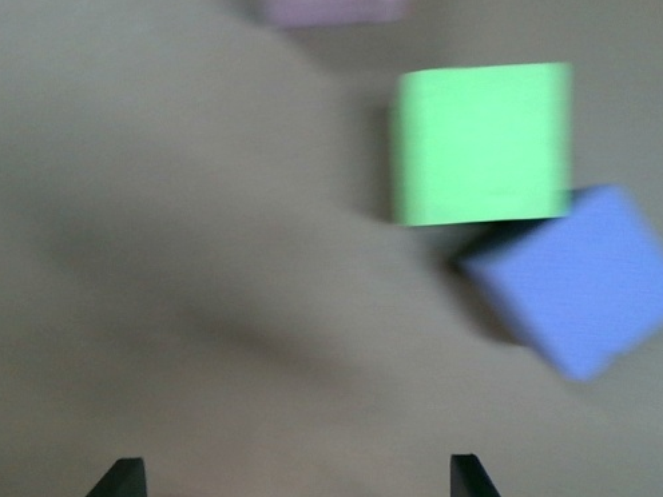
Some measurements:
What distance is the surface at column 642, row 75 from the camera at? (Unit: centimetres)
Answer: 25.6
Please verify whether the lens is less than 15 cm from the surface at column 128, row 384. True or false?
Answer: False.
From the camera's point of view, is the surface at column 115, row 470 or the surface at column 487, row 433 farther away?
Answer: surface at column 487, row 433
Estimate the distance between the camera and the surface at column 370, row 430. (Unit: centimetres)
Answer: 26.5
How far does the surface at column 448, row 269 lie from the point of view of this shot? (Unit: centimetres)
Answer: 26.1
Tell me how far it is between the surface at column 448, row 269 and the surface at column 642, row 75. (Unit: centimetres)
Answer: 13.4
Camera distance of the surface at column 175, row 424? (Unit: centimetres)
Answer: 26.6
